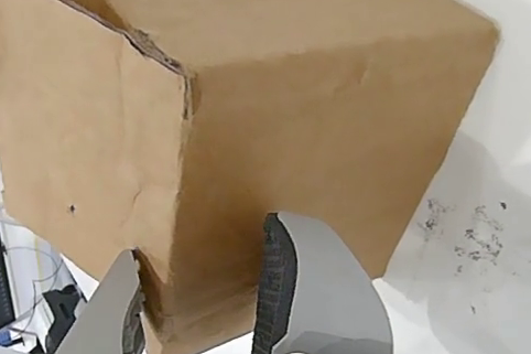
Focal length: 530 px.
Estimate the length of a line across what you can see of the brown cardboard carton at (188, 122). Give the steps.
Actual size ≈ 12.0 cm
Edges: (1, 164), (493, 54)
Size in pixels = √((493 - 1)² + (164 - 54)²) = 504 px
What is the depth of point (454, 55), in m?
0.11
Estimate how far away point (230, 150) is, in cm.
9.1
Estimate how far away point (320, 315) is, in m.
0.09
